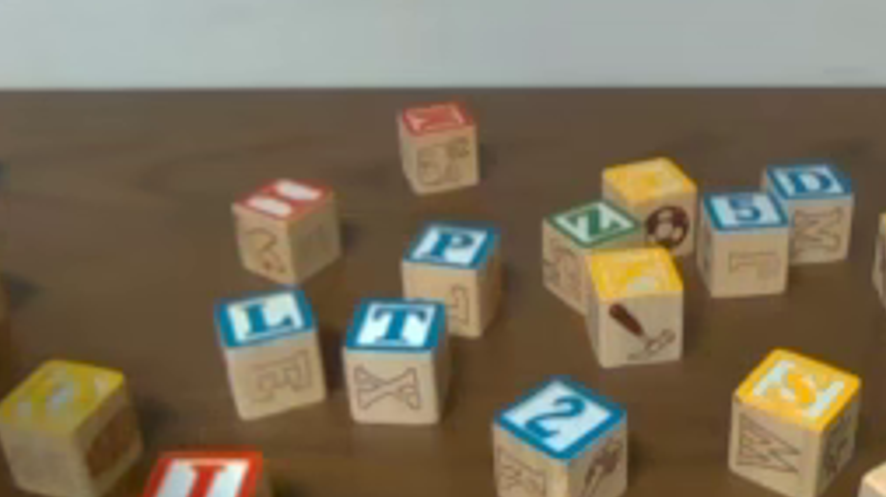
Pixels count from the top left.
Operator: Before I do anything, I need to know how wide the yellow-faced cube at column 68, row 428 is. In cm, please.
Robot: 4.7
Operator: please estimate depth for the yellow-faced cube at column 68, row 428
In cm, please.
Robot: 33.7
